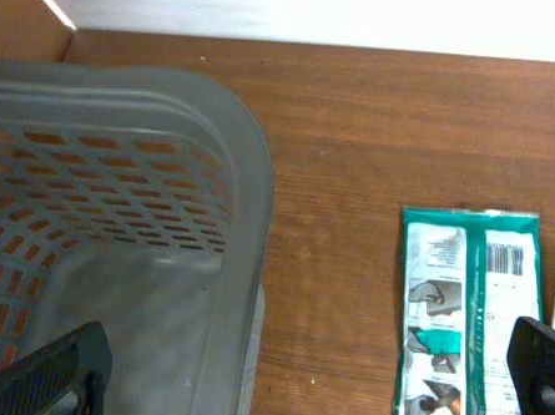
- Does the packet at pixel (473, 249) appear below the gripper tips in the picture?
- No.
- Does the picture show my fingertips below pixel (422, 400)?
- No.
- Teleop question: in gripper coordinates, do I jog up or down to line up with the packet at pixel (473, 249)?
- In the end effector's frame, pointing straight at the packet at pixel (473, 249) requires the gripper to move down.
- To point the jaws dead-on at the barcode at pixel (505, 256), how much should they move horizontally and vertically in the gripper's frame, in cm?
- To center the barcode at pixel (505, 256) on the tool axis, the gripper moves 20.0 cm right and 16.3 cm down.
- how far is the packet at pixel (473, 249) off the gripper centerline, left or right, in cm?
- 16.9 cm right.
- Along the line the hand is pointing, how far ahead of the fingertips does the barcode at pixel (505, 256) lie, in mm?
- About 279 mm.
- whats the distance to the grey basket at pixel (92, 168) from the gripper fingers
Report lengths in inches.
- Around 9.3 in, I'd say.
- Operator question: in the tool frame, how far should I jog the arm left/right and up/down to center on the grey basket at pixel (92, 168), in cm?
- It's 14.7 cm left and 2.8 cm down in the gripper's frame.
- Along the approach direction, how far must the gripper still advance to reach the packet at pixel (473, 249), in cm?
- Around 28.7 cm to go.
